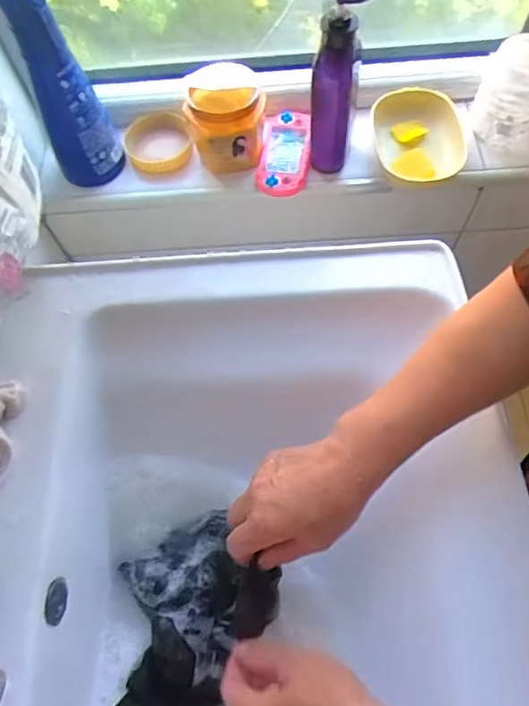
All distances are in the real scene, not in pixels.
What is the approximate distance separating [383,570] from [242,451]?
0.540 feet

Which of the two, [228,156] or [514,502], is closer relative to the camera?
[514,502]

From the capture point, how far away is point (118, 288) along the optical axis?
487mm

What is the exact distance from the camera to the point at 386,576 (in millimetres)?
442

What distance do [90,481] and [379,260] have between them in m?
0.335

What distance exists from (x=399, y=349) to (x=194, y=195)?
0.357m

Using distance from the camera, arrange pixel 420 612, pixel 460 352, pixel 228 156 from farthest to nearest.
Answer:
pixel 228 156, pixel 420 612, pixel 460 352

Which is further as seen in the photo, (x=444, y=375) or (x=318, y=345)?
(x=318, y=345)

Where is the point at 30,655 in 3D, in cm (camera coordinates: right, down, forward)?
(-17.1, 22.1, 38.9)

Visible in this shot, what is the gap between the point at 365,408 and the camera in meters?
0.383

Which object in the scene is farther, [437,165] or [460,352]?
[437,165]

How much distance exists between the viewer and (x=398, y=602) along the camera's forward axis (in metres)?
0.431

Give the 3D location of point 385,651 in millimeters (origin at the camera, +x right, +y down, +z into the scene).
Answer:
(94, 232, 417)

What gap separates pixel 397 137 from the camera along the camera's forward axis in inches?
27.23

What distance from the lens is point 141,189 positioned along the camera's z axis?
69.0 centimetres

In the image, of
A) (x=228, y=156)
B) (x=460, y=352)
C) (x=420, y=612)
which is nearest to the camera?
(x=460, y=352)

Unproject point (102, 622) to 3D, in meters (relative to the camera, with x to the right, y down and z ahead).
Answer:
(-0.148, 0.246, 0.485)

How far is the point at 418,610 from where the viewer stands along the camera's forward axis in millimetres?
424

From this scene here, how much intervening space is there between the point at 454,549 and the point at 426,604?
4.9cm

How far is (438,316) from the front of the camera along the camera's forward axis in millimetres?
476

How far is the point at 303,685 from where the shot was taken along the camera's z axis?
367 millimetres

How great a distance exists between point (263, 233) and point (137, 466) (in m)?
0.394

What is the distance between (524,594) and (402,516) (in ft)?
0.334
